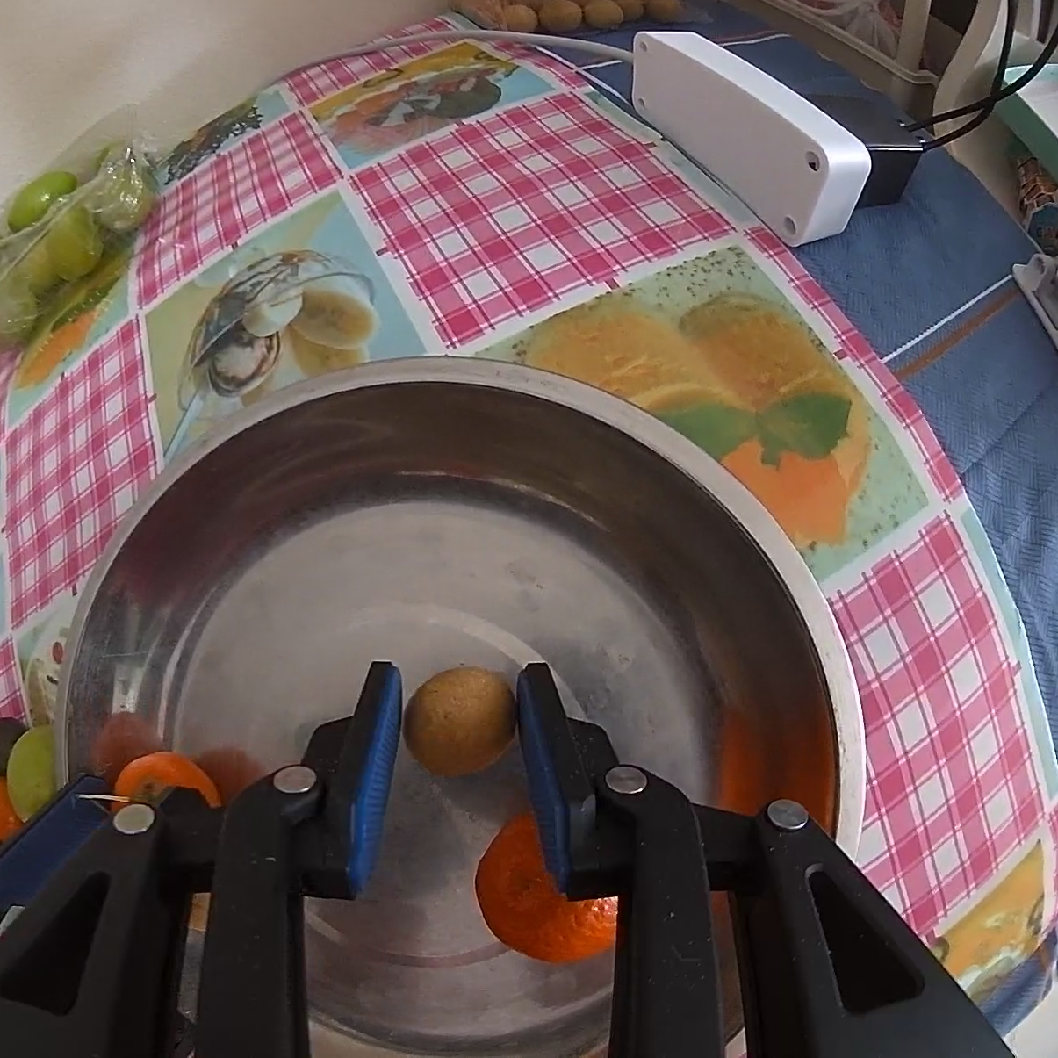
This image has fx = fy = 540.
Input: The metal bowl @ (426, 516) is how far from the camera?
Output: 16 cm
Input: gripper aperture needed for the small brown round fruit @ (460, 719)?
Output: 3 cm
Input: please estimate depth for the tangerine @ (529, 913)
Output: 10 cm
